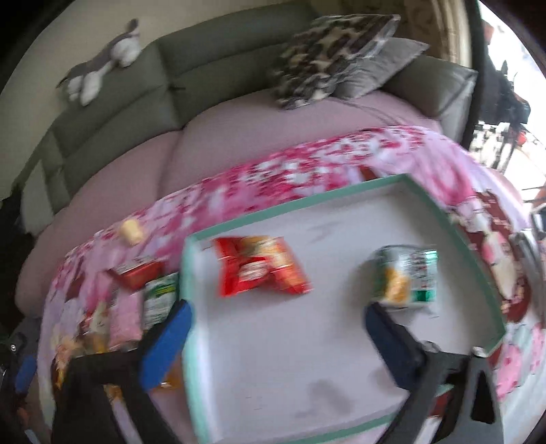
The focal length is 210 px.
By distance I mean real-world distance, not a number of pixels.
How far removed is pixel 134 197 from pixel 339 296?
523 mm

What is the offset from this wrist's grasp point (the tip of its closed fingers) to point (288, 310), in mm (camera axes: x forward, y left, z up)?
(63, -10, -30)

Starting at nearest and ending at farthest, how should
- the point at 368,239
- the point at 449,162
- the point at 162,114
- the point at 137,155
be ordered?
1. the point at 368,239
2. the point at 449,162
3. the point at 137,155
4. the point at 162,114

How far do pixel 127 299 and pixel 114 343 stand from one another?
2.37 inches

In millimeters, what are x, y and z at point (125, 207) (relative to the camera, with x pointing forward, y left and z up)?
(423, 382, 85)

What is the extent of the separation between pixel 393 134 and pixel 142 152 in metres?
0.807

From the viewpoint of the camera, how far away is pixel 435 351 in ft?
0.188

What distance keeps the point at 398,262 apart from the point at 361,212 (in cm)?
9.4

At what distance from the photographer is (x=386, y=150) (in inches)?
12.20

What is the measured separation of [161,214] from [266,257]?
0.257 metres

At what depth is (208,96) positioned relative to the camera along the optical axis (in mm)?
692

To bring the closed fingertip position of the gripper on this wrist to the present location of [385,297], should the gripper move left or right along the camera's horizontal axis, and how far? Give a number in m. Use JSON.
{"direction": "right", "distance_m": 0.086}

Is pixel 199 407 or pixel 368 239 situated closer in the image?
pixel 199 407

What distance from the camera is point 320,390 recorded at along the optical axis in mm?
142

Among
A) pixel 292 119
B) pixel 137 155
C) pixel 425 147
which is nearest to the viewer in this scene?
pixel 425 147

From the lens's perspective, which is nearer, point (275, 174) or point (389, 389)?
point (389, 389)

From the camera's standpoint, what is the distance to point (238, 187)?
12.47 inches

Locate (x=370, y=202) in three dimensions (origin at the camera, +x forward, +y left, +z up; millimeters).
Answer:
(246, -119, 49)

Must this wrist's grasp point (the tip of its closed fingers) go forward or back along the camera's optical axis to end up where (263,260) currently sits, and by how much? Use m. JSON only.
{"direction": "forward", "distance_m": 0.045}

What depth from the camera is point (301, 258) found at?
222 millimetres

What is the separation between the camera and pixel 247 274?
169 millimetres

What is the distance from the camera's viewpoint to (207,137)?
1.586ft

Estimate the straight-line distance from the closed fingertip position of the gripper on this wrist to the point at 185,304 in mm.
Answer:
57

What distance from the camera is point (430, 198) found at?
0.201 m

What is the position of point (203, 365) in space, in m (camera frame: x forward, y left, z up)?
(0.169, 0.071, -0.120)

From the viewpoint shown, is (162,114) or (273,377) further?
(162,114)

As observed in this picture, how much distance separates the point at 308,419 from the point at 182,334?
131mm
